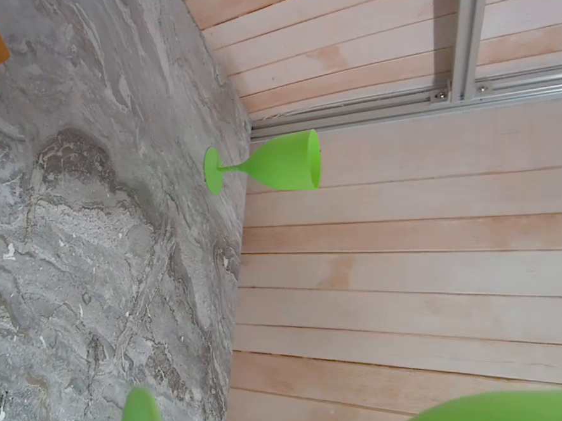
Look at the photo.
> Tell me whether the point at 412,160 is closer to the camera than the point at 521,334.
No.
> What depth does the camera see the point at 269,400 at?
The camera is 797 mm from the point at 269,400.
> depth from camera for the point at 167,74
Maybe 586 mm.
